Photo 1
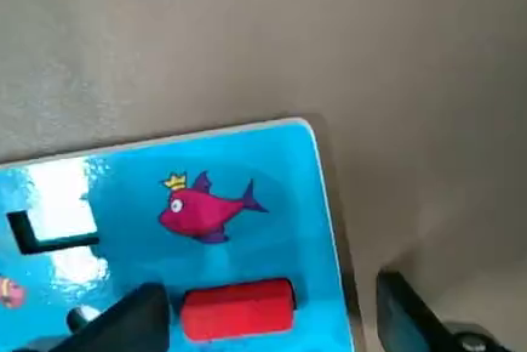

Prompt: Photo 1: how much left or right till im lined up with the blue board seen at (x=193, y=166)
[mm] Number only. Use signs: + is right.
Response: -22

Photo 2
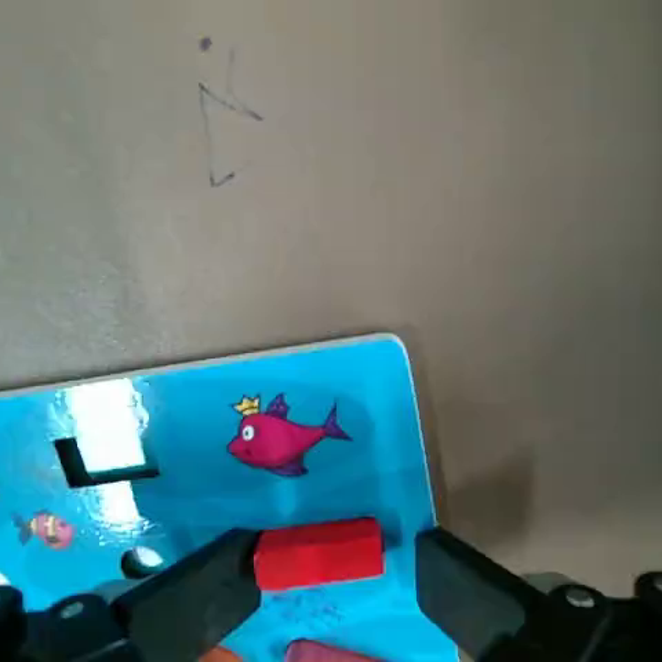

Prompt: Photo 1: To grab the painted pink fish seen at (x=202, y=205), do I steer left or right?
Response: left

